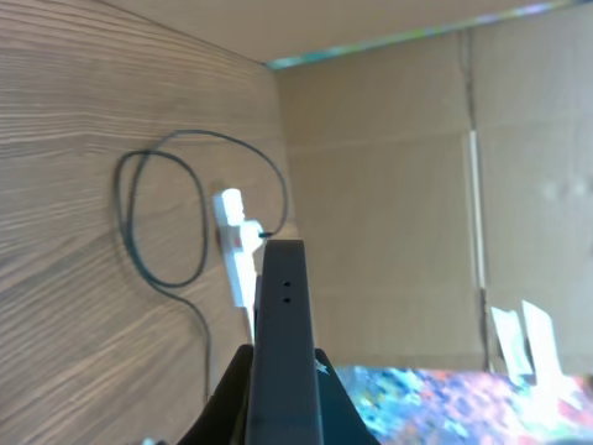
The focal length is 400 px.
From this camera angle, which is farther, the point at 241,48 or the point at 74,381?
the point at 241,48

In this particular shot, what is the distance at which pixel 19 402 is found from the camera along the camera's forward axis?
13.15 inches

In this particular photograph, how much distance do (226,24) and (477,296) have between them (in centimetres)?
80.3

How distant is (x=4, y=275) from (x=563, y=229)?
1.003 meters

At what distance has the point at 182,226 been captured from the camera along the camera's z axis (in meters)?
0.581

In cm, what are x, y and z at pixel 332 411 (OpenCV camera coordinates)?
(0.6, 3.0, 6.3)

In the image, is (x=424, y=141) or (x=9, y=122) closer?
(x=9, y=122)

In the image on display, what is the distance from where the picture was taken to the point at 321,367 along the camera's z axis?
0.261 ft

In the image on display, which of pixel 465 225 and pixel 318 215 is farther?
pixel 318 215

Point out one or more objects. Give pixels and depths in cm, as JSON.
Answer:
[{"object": "cardboard wall", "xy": [447, 186], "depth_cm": 93.3}]

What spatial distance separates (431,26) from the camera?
0.833m

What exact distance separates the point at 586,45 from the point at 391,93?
0.388 metres

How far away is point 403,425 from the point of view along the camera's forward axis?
109.5cm

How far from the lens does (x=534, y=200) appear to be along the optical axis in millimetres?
891

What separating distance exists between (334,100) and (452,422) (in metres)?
0.875

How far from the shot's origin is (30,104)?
36.9cm

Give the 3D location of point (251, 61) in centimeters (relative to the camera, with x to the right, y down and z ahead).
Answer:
(-9.9, -35.2, 87.4)

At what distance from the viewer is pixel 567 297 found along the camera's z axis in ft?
2.994
